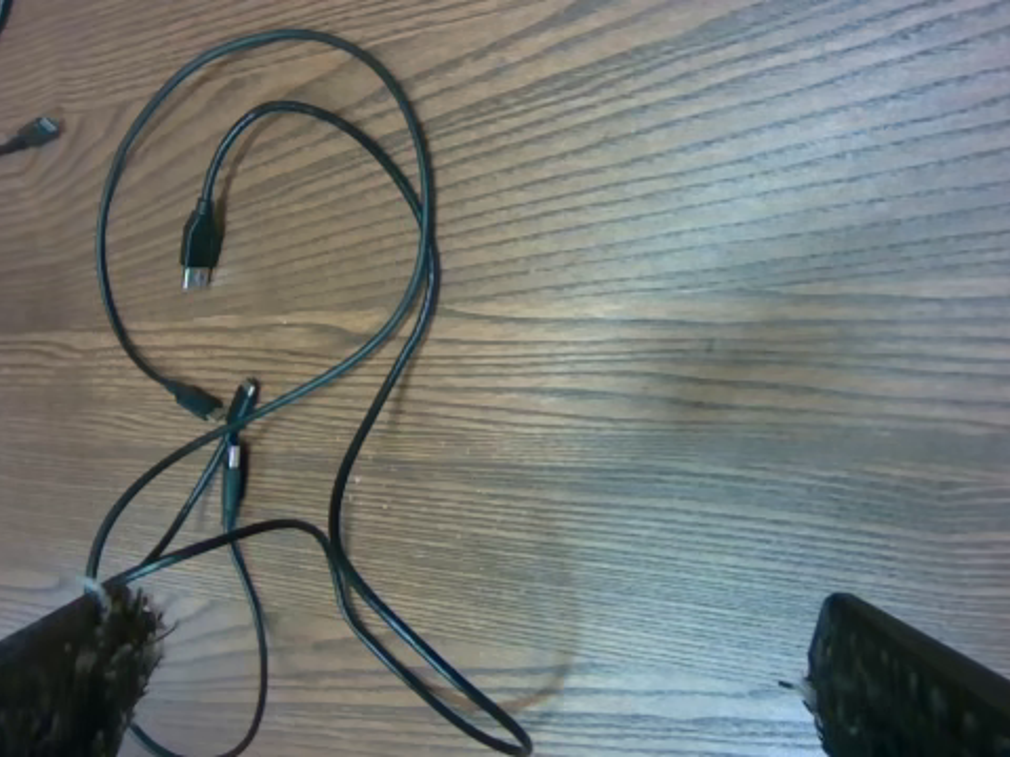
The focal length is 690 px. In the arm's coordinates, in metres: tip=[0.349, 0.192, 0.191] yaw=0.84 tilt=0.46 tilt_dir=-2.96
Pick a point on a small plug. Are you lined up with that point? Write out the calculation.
Small plug: at (198, 255)
Where the gripper would land: (672, 393)
Offset right in the image ~ -0.241 m
Offset up in the image ~ 0.056 m
Image right, in the arm's axes = (cos(yaw), sin(yaw)) = (cos(0.84), sin(0.84)) = (0.667, 0.745)
Image up, in the arm's axes = (-sin(yaw), cos(yaw)) = (-0.745, 0.667)
Move = offset right * image right + offset up * image up = -0.241 * (0.667, 0.745) + 0.056 * (-0.745, 0.667) = (-0.202, -0.142) m
Goal = tip + move = (0.349, 0.192) + (-0.202, -0.142) = (0.147, 0.050) m
Distance to move = sqrt((-0.202)**2 + (-0.142)**2) = 0.247 m
Lined up (within 0.02 m)? 0.247 >= 0.02, so no
